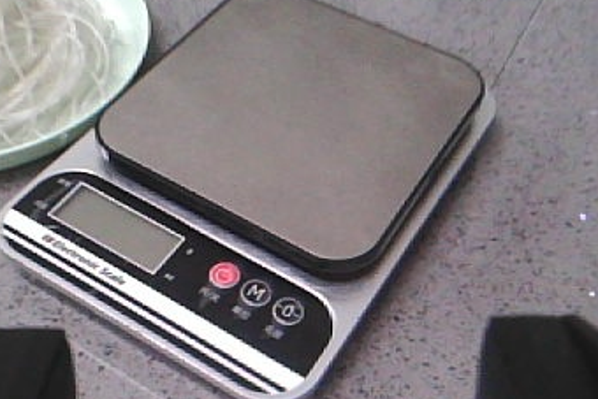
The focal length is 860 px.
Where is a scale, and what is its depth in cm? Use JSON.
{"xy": [236, 210], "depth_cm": 34.9}
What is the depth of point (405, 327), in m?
0.356
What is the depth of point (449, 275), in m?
0.376
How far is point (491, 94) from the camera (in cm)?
43.3
